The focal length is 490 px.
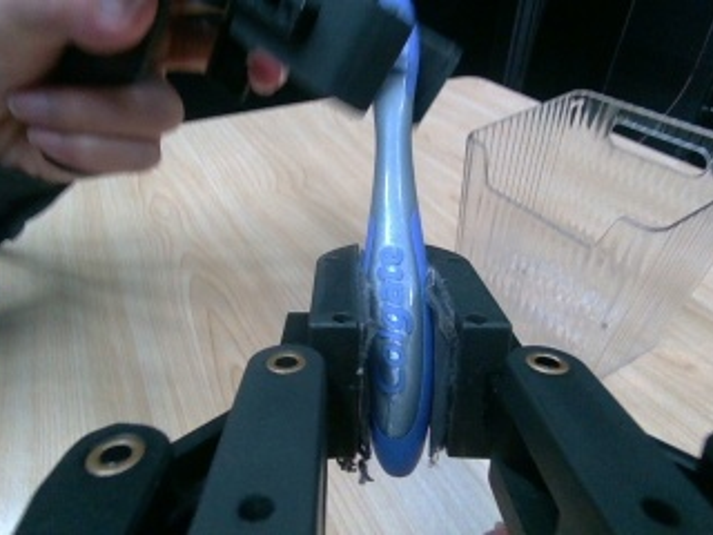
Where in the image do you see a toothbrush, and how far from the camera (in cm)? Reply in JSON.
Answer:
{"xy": [393, 277], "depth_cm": 8.8}

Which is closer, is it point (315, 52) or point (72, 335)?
point (315, 52)

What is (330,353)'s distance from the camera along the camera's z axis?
75 millimetres

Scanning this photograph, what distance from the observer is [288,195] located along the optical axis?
1.351 feet

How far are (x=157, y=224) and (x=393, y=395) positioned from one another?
336mm

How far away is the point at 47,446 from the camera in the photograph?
0.721 feet

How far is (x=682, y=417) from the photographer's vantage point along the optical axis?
0.246 meters

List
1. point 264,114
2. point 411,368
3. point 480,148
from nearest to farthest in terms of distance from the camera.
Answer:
point 411,368 < point 480,148 < point 264,114

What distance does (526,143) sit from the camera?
283mm

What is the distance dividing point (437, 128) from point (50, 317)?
414 millimetres

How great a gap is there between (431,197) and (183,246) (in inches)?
8.07

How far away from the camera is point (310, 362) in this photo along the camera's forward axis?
0.070m

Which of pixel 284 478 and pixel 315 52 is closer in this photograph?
pixel 284 478

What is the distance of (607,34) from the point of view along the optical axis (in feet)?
4.289

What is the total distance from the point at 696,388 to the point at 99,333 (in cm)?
33.2

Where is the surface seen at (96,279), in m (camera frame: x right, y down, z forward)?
(-0.173, 0.008, 0.316)

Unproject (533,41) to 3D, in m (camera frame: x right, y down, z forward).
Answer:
(0.465, -0.594, 1.281)

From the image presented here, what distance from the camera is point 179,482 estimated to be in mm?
59
